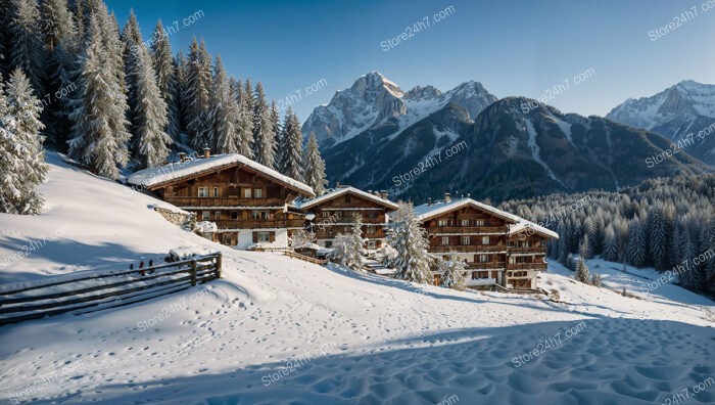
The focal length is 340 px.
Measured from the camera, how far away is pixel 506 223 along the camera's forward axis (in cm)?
4312

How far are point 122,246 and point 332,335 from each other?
12.0 m

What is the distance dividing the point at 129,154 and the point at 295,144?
22.9 m

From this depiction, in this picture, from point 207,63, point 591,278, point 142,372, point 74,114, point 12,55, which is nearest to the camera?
point 142,372

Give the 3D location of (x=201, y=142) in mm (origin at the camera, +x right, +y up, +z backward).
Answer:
(-23144, 8878, -51125)

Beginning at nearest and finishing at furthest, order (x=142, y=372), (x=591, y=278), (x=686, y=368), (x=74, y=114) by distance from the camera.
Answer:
(x=686, y=368)
(x=142, y=372)
(x=74, y=114)
(x=591, y=278)

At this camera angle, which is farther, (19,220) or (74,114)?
(74,114)

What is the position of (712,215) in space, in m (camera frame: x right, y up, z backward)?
(82.14, -2.95, -79.62)

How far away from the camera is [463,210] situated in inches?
1683

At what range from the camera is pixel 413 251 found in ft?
96.6

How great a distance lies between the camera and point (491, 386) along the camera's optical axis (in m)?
5.83

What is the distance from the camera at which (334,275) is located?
22344 millimetres

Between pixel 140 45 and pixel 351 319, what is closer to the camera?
pixel 351 319

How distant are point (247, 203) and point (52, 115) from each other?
1182 inches

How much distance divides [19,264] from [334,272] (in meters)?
15.8

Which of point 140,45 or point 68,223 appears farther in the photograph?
point 140,45

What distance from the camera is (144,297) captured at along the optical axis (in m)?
12.2

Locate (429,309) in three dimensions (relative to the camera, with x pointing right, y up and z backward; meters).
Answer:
(3.52, -5.22, -16.83)

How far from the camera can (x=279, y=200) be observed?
1310 inches

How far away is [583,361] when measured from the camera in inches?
274

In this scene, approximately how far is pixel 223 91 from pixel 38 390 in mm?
47707

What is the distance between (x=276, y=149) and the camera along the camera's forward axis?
60688mm

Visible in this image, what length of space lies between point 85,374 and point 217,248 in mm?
14935
